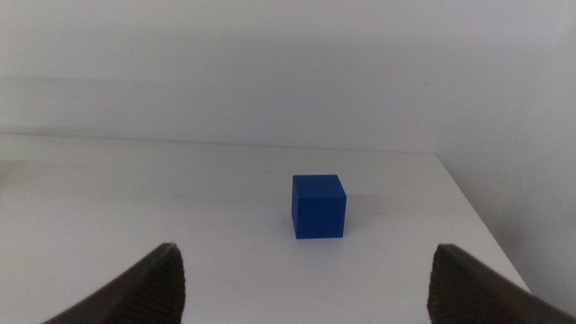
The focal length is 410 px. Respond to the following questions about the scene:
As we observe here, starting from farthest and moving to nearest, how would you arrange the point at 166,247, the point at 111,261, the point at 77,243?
the point at 77,243
the point at 111,261
the point at 166,247

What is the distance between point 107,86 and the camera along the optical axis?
64.6 centimetres

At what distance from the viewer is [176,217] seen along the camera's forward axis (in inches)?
18.24

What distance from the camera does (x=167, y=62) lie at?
0.624 m

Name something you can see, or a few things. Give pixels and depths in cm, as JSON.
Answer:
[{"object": "blue cube", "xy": [319, 206], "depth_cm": 41.3}]

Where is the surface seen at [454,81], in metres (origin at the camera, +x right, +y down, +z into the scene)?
(0.257, -0.122, 0.606)

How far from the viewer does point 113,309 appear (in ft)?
0.264

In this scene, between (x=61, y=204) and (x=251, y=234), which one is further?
(x=61, y=204)

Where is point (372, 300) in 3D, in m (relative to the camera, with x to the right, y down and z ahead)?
(0.077, 0.117, 0.349)

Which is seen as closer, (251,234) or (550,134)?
(251,234)

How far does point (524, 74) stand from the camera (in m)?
0.595

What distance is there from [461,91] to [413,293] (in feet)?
1.213

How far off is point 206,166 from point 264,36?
208 millimetres

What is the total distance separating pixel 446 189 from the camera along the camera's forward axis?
54.3 cm

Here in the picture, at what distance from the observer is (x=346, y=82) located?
618 mm

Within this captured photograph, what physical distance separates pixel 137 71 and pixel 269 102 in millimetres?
210

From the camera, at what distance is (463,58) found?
0.592 meters

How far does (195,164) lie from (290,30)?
0.785 ft
